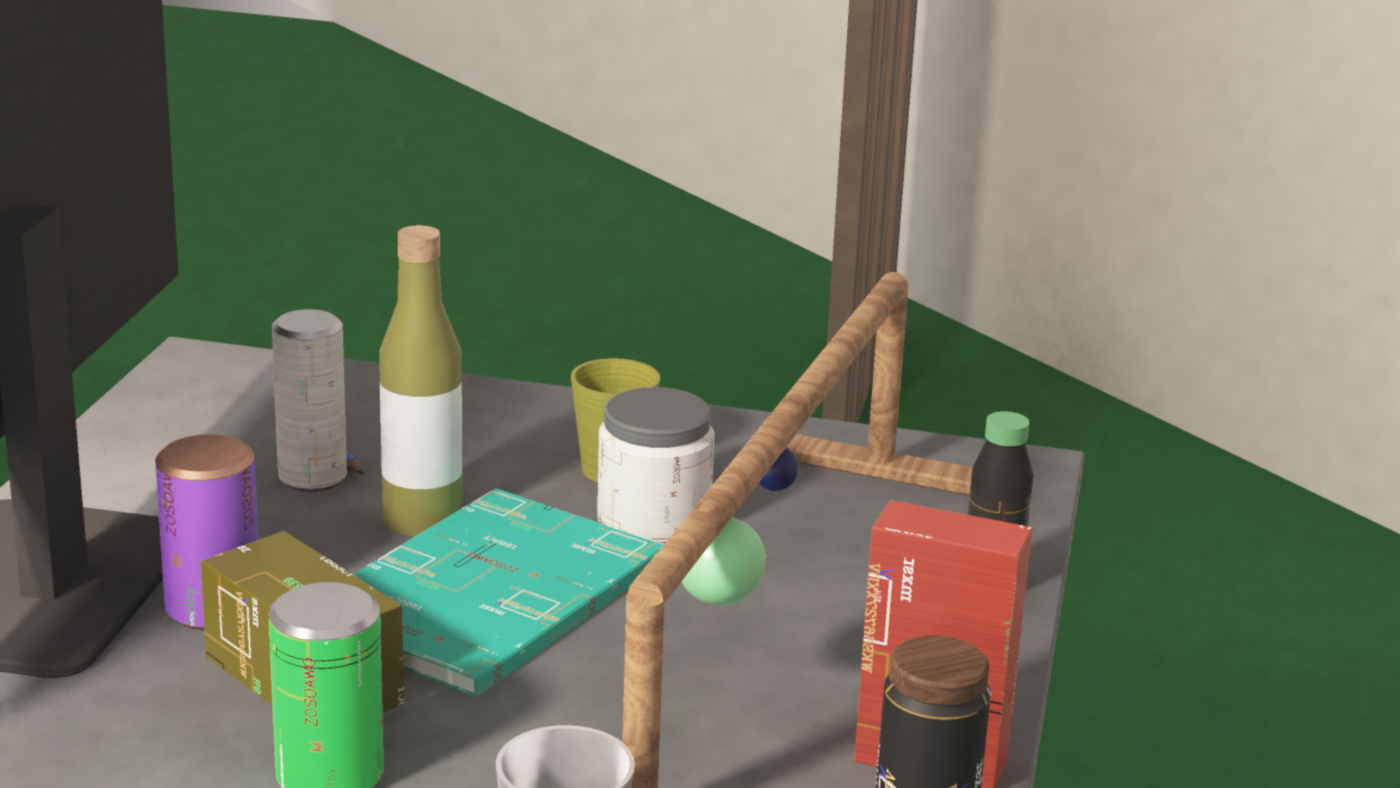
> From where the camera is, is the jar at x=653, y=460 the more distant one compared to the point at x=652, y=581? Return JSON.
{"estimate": true}
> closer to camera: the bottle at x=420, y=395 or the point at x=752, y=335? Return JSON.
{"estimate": "bottle at x=420, y=395"}
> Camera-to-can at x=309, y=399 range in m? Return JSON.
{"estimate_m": 1.76}
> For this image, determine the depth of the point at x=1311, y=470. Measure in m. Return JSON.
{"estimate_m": 3.78}
